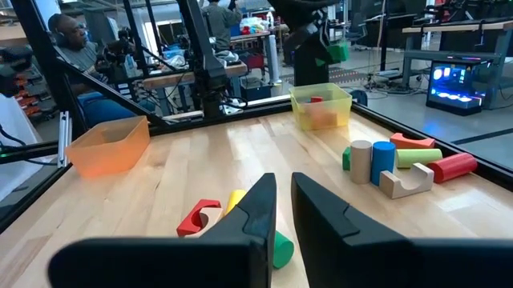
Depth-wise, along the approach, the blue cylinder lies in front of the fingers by 24.3 centimeters.
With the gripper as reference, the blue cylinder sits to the right.
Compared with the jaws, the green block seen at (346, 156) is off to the right.
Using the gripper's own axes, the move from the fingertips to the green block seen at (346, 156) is 13.8 centimeters right, 11.4 centimeters down and 30.0 centimeters forward.
